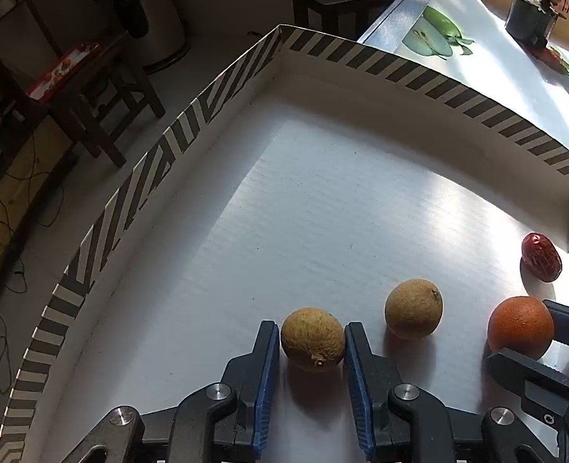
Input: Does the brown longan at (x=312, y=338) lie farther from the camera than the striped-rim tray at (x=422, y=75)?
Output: no
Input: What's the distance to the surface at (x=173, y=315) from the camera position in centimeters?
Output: approximately 13.6 centimeters
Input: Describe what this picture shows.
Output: Black gripper fingers reach around a small round brown object on a white surface with a striped rim, with a few other small round items nearby.
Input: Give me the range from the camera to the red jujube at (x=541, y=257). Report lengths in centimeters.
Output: approximately 11.8 centimeters
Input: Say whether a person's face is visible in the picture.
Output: No, there isn't one.
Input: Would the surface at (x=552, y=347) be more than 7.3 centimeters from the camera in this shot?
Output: yes
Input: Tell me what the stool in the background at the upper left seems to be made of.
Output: It seems to be made of dark wood.
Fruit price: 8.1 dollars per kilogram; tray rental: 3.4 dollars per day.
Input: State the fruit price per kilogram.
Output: The fruit price is 8.1 dollars per kilogram.
